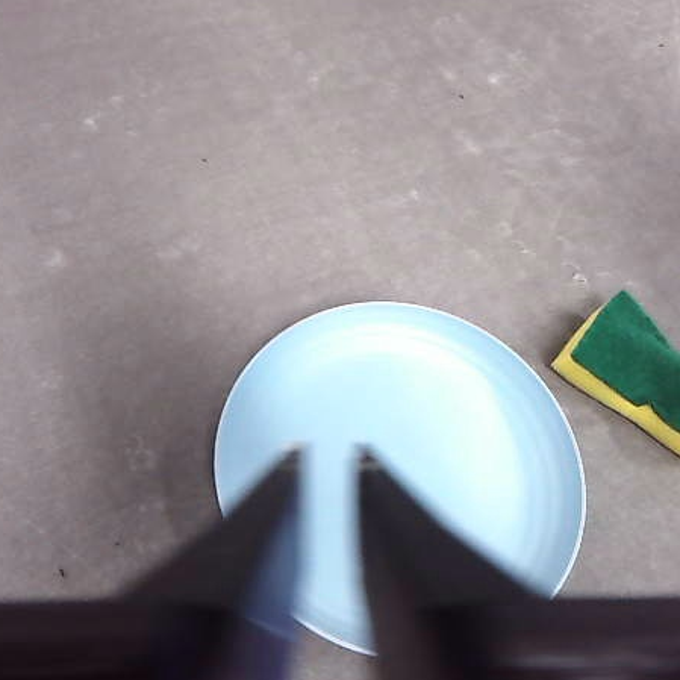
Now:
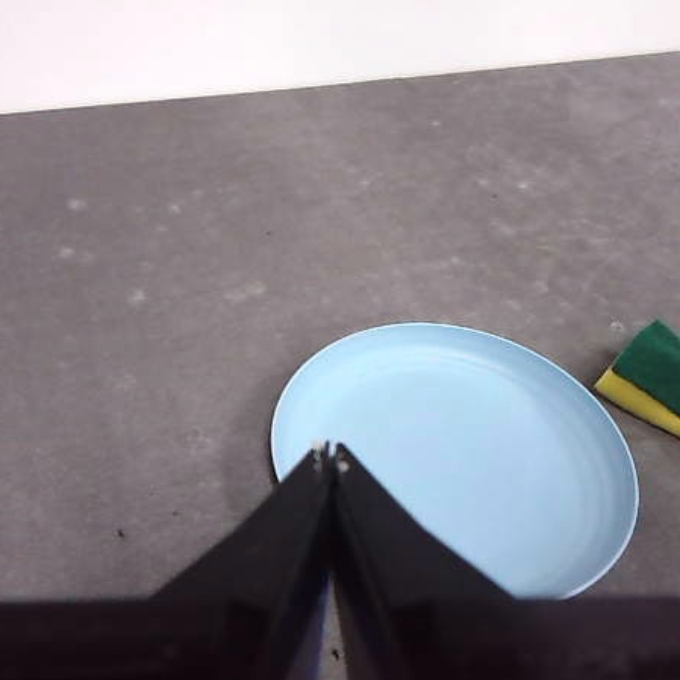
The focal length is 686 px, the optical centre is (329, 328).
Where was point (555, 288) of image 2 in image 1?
[519, 230]
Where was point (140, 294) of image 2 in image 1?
[58, 256]
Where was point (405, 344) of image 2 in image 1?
[357, 325]
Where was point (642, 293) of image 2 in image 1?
[610, 232]
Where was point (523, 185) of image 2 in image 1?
[493, 79]
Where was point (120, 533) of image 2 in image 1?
[61, 572]
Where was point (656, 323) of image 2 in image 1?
[622, 294]
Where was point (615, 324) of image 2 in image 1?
[578, 277]
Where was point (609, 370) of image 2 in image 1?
[569, 350]
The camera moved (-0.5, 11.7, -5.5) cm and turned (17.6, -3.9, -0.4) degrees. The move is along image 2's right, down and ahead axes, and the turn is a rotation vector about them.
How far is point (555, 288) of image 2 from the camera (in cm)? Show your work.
Match in image 1: (519, 230)
Lens distortion: small
With the camera's turn undone = (519, 230) rotated by (-17.6, 3.9, 0.4) degrees = (571, 444)
Shift in y = 444 - 288 = 156 px
Pixels from centre = 444 - 328 = 116 px
Depth = (focal length * move down - pixels from centre * move ahead) / shift = (686 * 11.7 - 116 * (-5.5)) / 156 = (8026.2 - (-638)) / 156 = 8664.2 / 156 = 55.5 cm
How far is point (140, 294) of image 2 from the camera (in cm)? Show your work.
Match in image 1: (58, 256)
Lens distortion: small
With the camera's turn undone = (58, 256) rotated by (-17.6, 3.9, 0.4) degrees = (107, 466)
Shift in y = 466 - 294 = 172 px
Pixels from centre = 466 - 328 = 138 px
Depth = (focal length * move down - pixels from centre * move ahead) / shift = (686 * 11.7 - 138 * (-5.5)) / 172 = (8026.2 - (-759)) / 172 = 8785.2 / 172 = 51.1 cm
